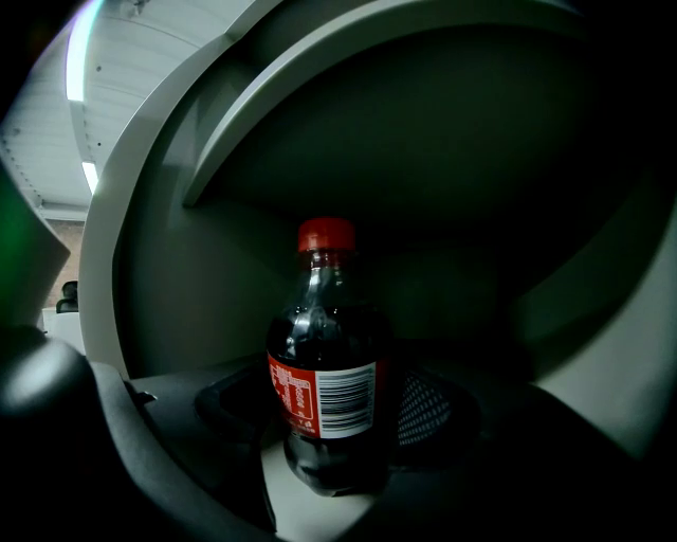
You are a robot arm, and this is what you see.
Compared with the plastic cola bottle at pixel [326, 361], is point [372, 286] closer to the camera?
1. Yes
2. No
2
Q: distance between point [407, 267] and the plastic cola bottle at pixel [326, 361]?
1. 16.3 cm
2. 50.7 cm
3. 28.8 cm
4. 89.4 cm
3
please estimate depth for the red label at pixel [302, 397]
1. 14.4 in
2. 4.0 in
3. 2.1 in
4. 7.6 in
3
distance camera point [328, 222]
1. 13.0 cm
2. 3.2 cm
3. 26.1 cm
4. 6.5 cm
4
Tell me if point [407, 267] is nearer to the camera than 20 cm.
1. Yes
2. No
2
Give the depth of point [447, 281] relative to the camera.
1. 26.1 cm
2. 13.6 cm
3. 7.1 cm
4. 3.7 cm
1
